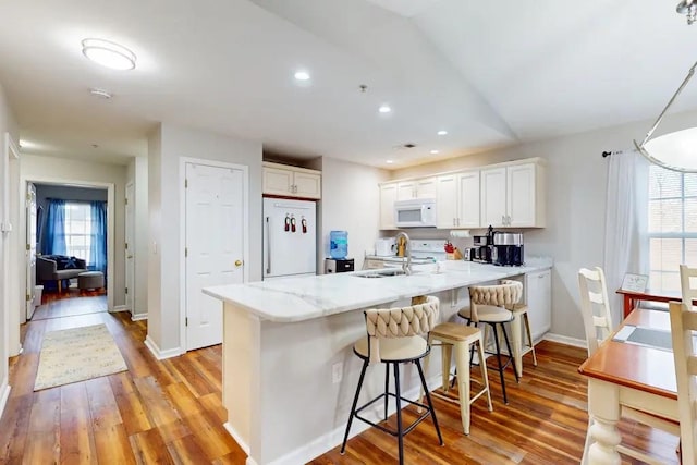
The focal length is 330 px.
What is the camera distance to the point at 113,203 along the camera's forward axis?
561cm

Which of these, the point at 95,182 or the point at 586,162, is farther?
the point at 95,182

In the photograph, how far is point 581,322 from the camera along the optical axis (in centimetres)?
384

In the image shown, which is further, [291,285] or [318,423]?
[291,285]

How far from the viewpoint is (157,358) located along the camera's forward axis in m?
3.44

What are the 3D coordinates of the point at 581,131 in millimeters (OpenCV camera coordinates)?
(2648, -1153, 3812)

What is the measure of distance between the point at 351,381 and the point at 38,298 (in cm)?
672

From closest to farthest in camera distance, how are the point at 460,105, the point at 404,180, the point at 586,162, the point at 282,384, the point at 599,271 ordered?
the point at 282,384 < the point at 599,271 < the point at 460,105 < the point at 586,162 < the point at 404,180

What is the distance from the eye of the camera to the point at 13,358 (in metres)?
3.41

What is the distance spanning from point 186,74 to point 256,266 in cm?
236

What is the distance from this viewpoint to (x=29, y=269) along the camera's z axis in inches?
205

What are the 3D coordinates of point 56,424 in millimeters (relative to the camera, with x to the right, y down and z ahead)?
(-1979, 1297, 2266)

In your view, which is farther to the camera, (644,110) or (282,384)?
(644,110)

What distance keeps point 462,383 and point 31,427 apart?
9.41ft

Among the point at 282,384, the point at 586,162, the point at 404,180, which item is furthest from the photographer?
the point at 404,180

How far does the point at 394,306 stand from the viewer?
248 centimetres

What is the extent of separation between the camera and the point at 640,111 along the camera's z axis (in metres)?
3.29

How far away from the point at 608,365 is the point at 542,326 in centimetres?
282

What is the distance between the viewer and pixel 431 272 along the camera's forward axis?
322 centimetres

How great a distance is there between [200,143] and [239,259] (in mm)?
1393

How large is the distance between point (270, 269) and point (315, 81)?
260 centimetres

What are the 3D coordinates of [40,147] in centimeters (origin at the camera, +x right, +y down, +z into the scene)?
(-414, -114, 450)

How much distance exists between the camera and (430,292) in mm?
2268
